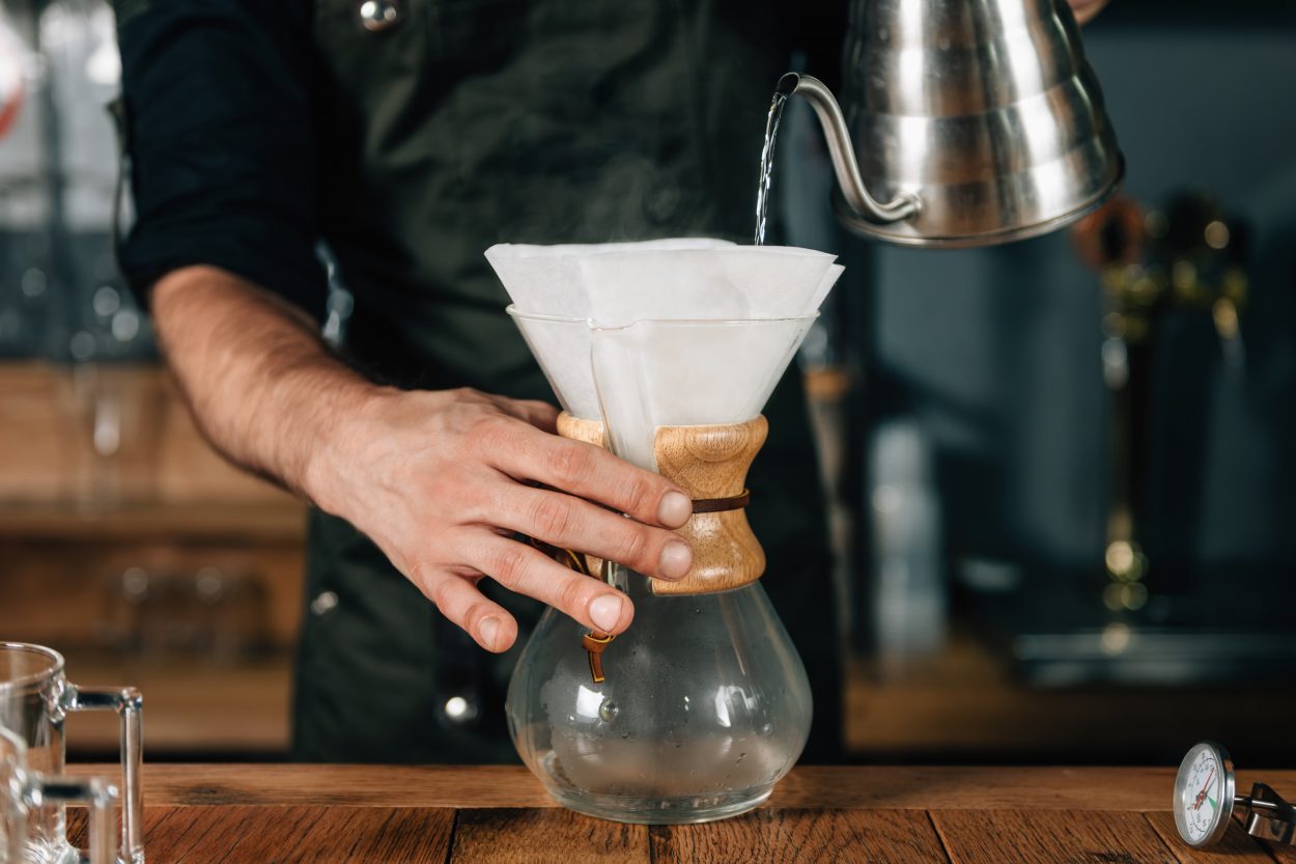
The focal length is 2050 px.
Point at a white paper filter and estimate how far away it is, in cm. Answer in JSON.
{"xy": [663, 329], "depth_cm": 82.9}
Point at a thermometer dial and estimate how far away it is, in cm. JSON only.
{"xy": [1204, 795], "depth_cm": 89.4}
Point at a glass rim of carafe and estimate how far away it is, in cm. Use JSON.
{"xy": [644, 322], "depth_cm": 82.7}
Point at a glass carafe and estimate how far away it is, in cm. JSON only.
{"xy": [689, 633], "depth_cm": 88.0}
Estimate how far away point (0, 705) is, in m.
0.817
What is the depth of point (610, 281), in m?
0.831
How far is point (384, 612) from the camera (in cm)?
124.7
